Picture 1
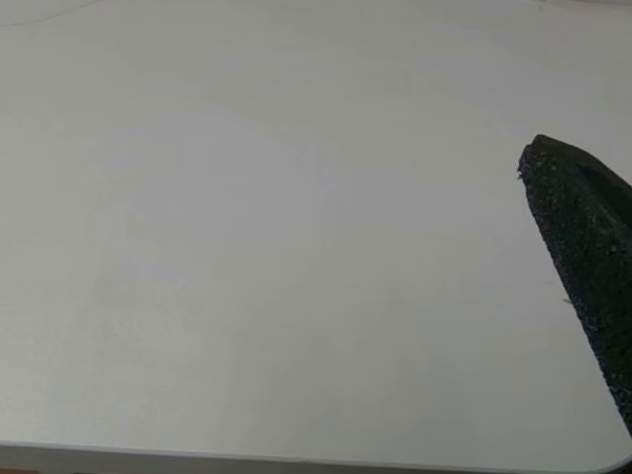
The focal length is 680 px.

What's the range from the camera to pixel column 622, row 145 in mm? It's 375 mm away.
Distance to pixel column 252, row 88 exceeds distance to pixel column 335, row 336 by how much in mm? Something like 96 mm.
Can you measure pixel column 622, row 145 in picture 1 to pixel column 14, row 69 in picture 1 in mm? Straight line: 321 mm.
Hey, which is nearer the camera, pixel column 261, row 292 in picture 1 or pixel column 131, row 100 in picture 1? The nearer one is pixel column 261, row 292 in picture 1.
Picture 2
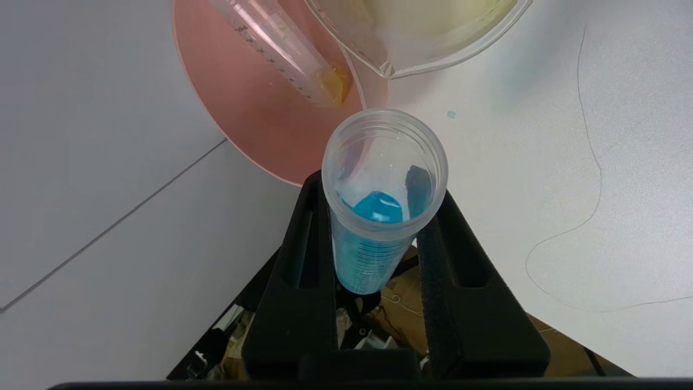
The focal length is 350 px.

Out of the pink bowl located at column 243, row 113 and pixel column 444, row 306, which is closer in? It's pixel column 444, row 306.
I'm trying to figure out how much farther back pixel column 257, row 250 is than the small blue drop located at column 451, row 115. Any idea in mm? Close to 457 mm.
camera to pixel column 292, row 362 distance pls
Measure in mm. Its depth is about 66 mm.
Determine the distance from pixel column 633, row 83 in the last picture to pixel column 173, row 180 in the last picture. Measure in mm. Approximately 399 mm.
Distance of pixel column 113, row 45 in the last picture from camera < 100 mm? no
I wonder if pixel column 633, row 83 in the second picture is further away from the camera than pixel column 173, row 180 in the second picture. no
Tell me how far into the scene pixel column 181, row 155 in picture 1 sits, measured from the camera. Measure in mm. The depth is 313 mm.
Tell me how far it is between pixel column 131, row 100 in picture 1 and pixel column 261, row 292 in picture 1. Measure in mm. My estimate is 134 mm.
